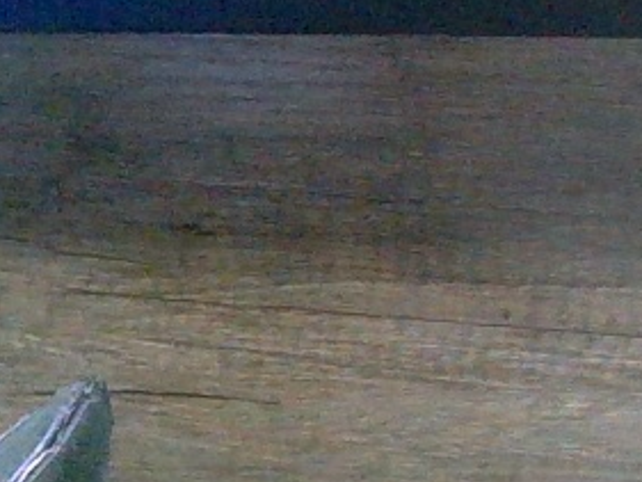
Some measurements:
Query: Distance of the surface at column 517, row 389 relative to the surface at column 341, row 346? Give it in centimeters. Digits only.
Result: 5.4
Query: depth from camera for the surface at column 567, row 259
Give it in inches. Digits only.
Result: 9.7
